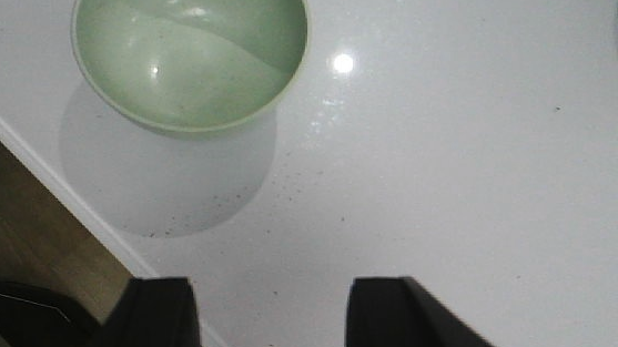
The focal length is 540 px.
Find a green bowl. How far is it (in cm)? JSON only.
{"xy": [191, 27], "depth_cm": 34.8}
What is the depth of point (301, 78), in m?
0.358
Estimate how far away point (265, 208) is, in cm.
32.7
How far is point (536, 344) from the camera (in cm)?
30.4
